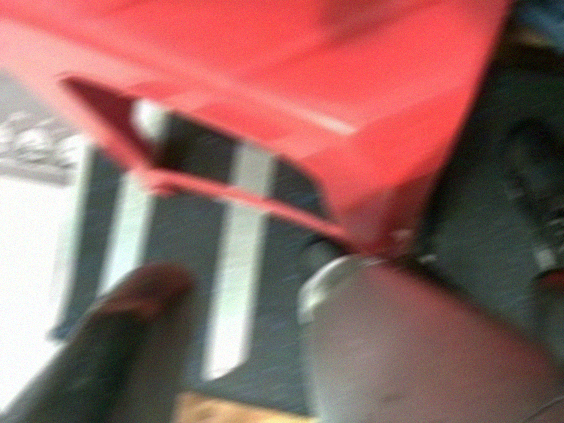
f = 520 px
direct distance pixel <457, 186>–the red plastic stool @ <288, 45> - 47.9 cm
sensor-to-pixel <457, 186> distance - 63.2 cm
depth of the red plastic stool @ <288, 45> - 20.5 cm
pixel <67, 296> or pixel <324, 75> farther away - pixel <67, 296>
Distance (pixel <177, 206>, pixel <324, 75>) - 45.3 cm
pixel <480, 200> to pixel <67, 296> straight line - 51.2 cm
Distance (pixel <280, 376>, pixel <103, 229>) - 27.5 cm
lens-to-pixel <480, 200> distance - 62.7 cm
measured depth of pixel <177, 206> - 63.2 cm
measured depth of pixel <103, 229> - 63.4 cm
